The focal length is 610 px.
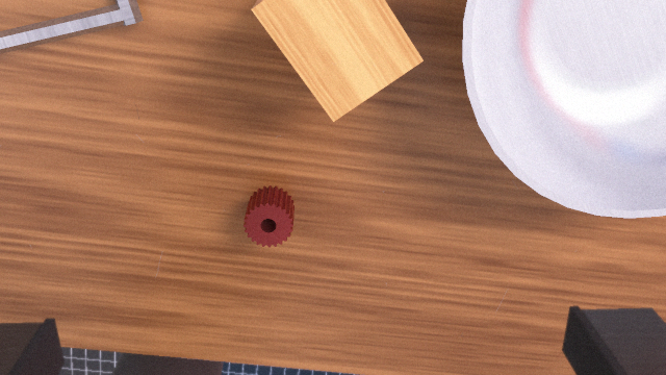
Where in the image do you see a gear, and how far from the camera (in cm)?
(274, 209), 24.3 cm

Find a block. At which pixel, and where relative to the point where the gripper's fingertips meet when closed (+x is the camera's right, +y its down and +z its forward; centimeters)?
(339, 47), offset (0.5, -6.9, 8.3)

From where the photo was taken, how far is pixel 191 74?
0.781 feet

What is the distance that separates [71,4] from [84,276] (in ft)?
0.39

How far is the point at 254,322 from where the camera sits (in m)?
0.29

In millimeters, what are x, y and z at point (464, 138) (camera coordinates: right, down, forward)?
(55, -20, 252)

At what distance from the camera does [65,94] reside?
0.24 m

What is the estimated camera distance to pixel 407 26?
233 mm

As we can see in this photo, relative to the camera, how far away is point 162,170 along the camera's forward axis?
254mm

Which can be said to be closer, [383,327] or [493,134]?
[493,134]

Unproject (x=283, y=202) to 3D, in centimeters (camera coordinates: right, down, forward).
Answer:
(-2.0, 0.6, 24.9)

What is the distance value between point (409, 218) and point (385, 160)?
0.096 ft

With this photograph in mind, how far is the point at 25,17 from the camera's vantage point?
0.23m

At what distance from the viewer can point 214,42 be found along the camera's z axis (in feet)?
0.77

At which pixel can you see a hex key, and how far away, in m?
(71,26), 0.223 m

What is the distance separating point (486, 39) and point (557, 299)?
0.14 m

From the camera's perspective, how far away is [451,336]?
0.962ft

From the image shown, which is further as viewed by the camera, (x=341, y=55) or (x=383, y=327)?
(x=383, y=327)

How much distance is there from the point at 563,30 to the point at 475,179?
0.07 meters

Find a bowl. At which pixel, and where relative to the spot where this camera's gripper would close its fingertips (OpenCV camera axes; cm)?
(573,98), offset (9.9, -6.1, 13.6)

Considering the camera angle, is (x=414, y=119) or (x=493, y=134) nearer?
(x=493, y=134)
